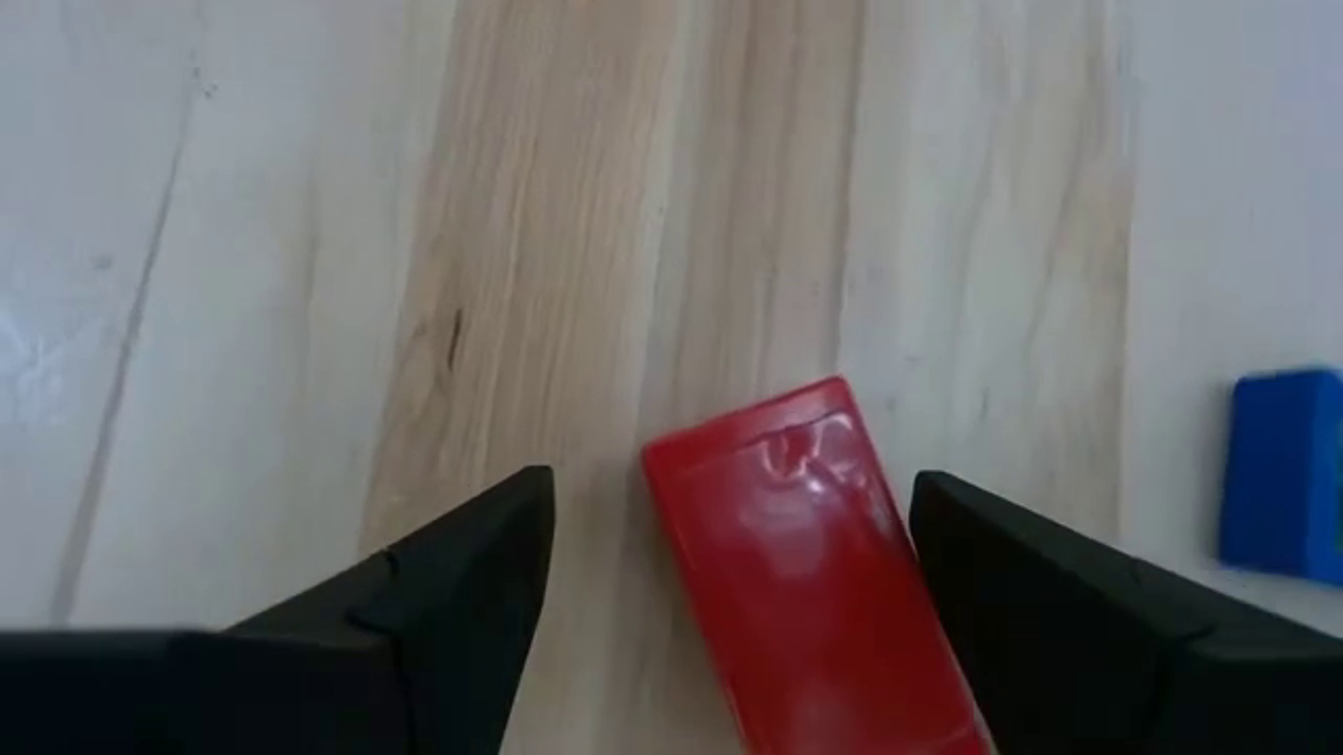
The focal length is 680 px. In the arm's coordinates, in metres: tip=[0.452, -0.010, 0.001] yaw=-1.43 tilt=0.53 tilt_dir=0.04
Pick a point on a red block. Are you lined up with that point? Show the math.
Red block: at (808, 565)
Going straight down, the gripper lands at: (739, 496)
Error right in the picture ≈ 0.010 m
Error up in the picture ≈ -0.010 m
Picture right, in the arm's axes = (cos(yaw), sin(yaw)) = (cos(-1.43), sin(-1.43)) = (0.140, -0.990)
Picture up, in the arm's axes = (-sin(yaw), cos(yaw)) = (0.990, 0.140)
Move = error right × picture right + error up × picture up = 0.010 × (0.140, -0.990) + (-0.010) × (0.990, 0.140) = (-0.009, -0.011) m
Goal = tip + move = (0.452, -0.010) + (-0.009, -0.011) = (0.443, -0.021) m
Distance to move = √((-0.009)² + (-0.011)²) = 0.014 m
Lined up (within 0.02 m)? 0.014 < 0.02, so yes
